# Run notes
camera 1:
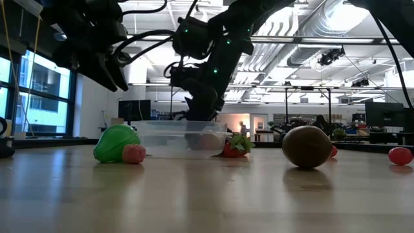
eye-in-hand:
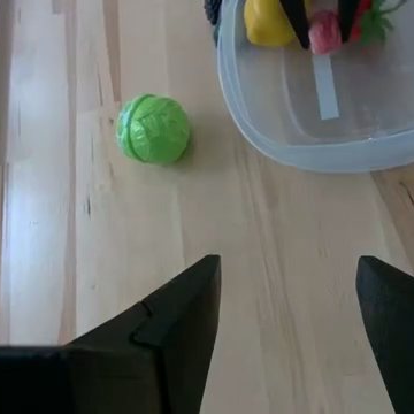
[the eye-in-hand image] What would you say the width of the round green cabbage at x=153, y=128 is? about 5.0 centimetres
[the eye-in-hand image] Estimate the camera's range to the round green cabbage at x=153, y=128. about 25.0 centimetres
